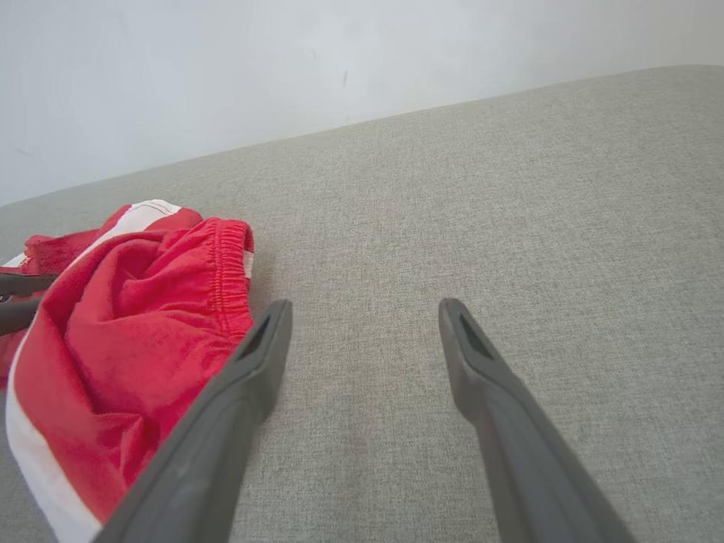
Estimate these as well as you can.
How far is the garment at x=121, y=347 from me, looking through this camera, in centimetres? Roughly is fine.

Depth: 16 centimetres.

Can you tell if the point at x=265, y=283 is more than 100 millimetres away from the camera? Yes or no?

Yes

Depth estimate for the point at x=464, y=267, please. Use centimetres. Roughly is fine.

I'd estimate 21 centimetres.

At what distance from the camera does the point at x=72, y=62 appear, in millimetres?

506 millimetres from the camera.

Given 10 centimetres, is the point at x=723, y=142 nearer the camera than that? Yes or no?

No

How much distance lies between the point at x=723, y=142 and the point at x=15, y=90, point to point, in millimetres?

843 millimetres or so.

